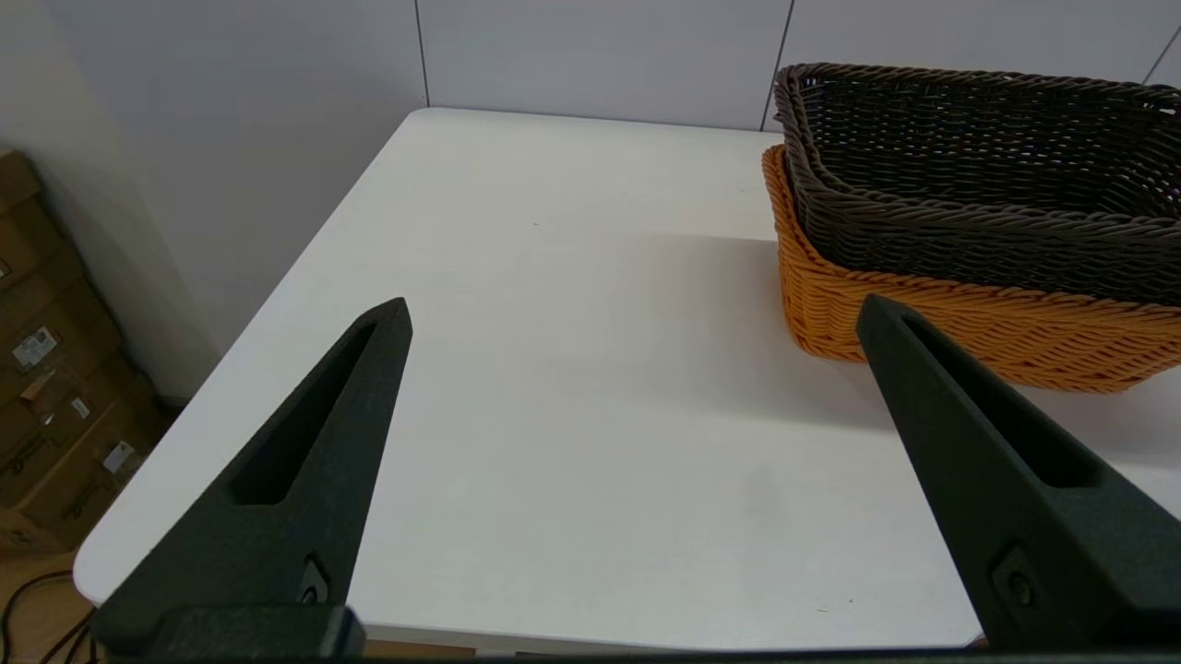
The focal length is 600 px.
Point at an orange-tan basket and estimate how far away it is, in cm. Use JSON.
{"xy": [1055, 339], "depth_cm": 35.0}
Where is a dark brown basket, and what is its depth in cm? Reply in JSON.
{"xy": [982, 176], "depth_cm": 45.9}
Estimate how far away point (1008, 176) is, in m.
0.457
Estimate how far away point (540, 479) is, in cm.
32.2
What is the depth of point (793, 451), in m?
0.350
